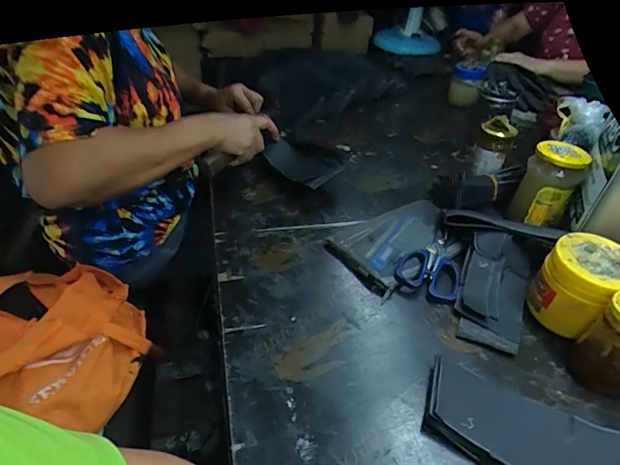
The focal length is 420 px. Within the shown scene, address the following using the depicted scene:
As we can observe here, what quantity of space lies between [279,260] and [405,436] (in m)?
0.27

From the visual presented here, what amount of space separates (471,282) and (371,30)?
108.2 centimetres

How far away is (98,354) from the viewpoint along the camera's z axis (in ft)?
2.01

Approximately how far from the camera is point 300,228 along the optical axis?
0.63 metres

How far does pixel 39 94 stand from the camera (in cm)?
53.1

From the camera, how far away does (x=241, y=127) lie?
67.5 cm

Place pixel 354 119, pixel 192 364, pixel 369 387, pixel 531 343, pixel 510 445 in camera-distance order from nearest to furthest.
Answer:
pixel 510 445 → pixel 369 387 → pixel 531 343 → pixel 354 119 → pixel 192 364

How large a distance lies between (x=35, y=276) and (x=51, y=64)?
1.262ft

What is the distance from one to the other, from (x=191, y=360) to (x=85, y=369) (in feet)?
2.26

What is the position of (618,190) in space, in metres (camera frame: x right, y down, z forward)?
(0.373, -0.051, 0.508)

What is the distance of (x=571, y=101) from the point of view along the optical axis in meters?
0.66

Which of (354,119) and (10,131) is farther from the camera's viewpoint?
(354,119)

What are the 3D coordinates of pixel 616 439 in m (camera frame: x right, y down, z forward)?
(0.281, 0.190, 0.385)

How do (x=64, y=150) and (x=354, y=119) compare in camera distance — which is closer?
(x=64, y=150)

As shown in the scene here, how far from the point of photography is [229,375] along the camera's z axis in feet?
1.43

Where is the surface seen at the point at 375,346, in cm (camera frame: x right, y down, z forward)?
(7.4, 12.9, 47.5)

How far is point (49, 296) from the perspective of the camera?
0.73 metres

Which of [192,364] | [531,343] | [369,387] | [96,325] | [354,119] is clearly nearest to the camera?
[369,387]

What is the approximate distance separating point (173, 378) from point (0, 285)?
673 millimetres

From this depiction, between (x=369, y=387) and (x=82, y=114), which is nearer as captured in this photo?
(x=369, y=387)

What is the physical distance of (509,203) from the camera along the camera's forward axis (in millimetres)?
652

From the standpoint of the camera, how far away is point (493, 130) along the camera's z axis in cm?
67.9

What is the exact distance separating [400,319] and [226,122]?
0.39m
